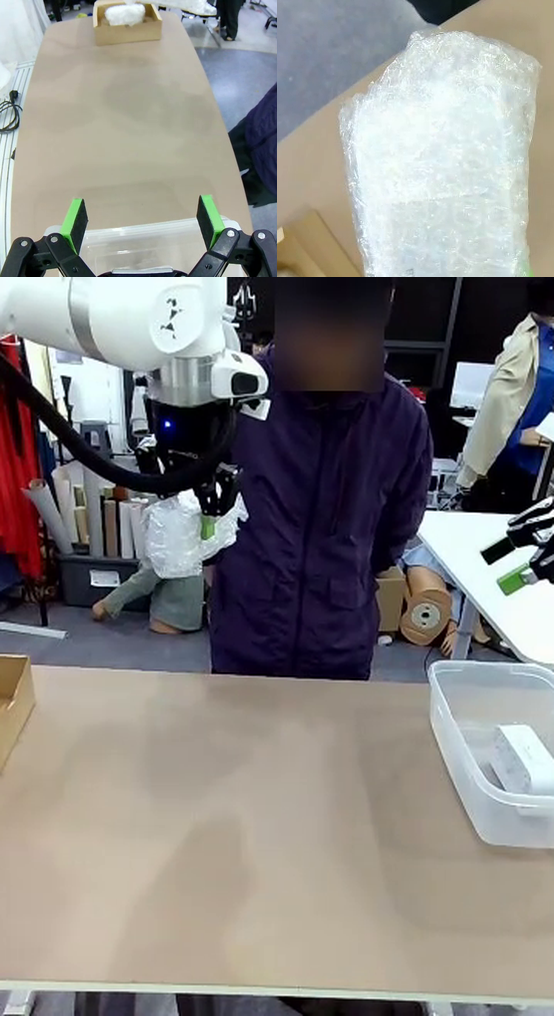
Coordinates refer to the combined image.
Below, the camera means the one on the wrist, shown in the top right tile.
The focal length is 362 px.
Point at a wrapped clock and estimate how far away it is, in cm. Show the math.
Pixel: (443, 224)
Endpoints: (353, 209), (527, 219)
Size in the image = sqrt((527 - 353)**2 + (219 - 209)**2) = 174 px
Real size ~ 5.5 cm
Distance = focal length * real size / size in the image = 362 * 5.5 / 174 = 11.4 cm
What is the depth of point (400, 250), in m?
0.11
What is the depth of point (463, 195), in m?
0.11
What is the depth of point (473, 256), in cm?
10.9
